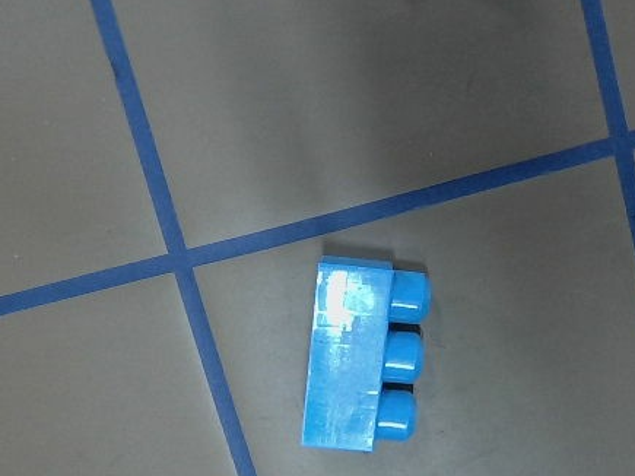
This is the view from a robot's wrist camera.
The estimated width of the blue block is 0.057 metres.
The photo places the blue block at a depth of 0.332 metres.
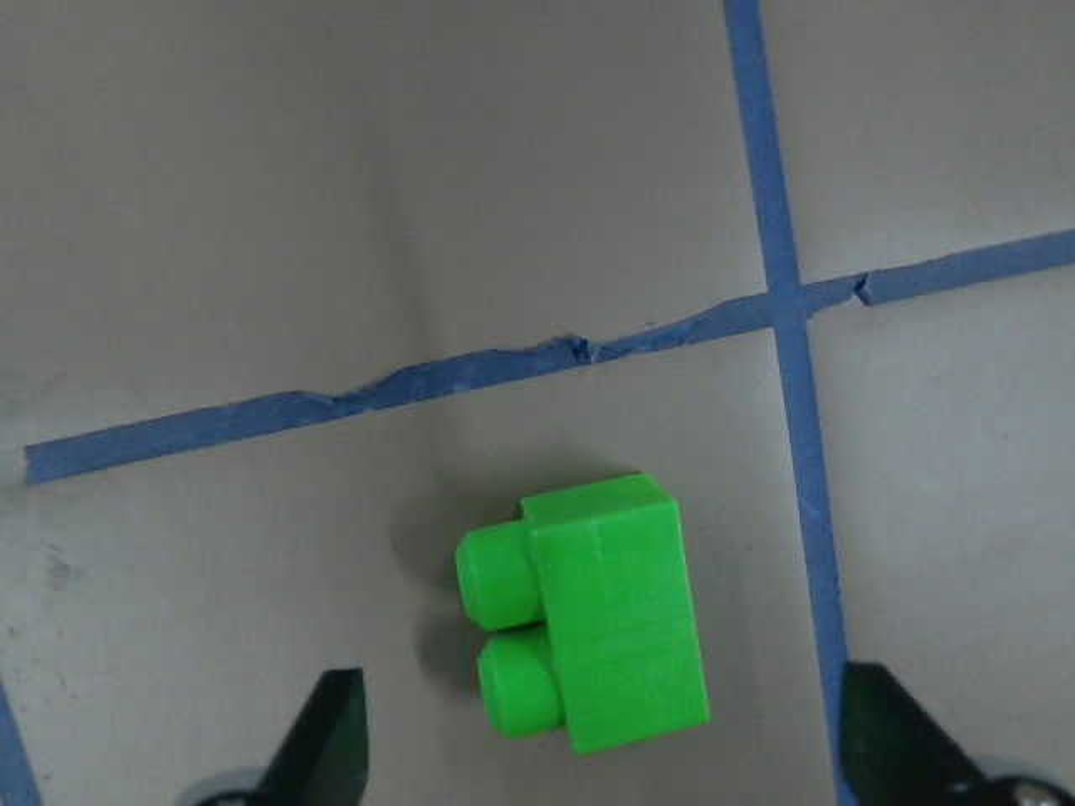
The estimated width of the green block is 0.055 metres.
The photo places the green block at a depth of 0.193 metres.
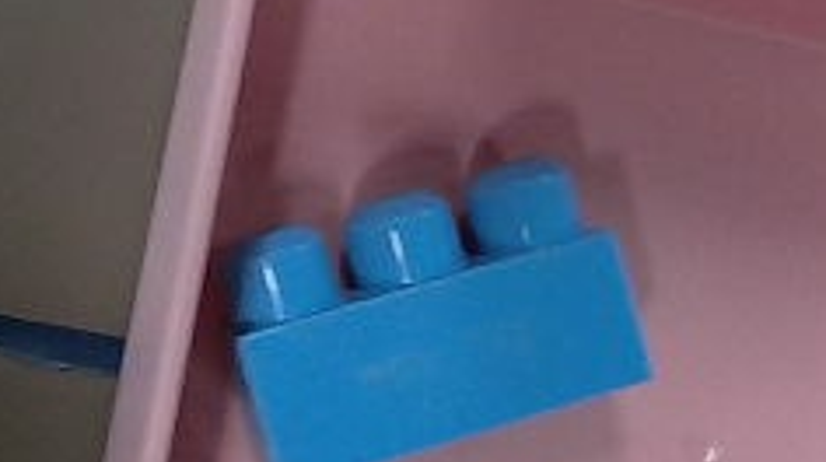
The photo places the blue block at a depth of 0.376 metres.
